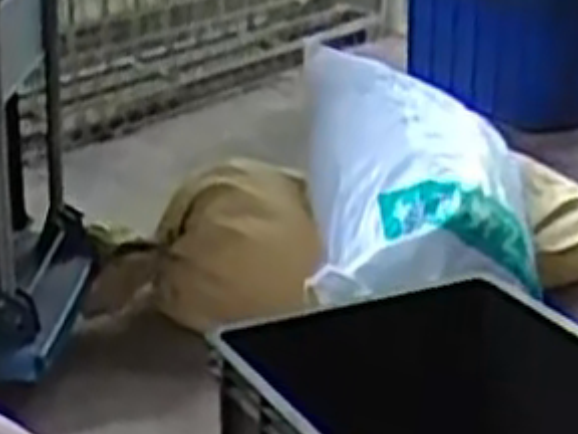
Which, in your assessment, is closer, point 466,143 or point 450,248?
point 450,248

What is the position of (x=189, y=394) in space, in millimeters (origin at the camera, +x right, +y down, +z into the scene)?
(-169, 302, 2292)

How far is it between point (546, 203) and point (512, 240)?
38.6 cm

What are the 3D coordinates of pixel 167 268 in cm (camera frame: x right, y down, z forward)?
(-22.6, 9.5, 251.3)

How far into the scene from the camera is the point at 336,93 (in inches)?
105.90

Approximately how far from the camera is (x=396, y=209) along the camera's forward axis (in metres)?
2.246

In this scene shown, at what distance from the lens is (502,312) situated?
1.731 metres

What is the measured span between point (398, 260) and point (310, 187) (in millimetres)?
569

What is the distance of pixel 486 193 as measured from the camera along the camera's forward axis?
2.278 metres

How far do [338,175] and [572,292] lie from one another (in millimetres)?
499

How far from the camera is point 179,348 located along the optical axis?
2.392 metres

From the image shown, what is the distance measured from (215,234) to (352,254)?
0.478 meters

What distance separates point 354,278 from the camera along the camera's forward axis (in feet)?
6.689

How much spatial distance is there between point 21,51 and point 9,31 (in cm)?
4.8

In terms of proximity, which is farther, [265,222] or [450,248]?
[265,222]

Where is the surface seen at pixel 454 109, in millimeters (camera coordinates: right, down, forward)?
(297, -193, 2466)

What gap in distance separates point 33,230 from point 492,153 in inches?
34.22

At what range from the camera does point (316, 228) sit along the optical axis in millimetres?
2327

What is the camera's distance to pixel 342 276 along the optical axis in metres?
2.035

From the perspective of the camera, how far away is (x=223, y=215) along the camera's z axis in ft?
8.151
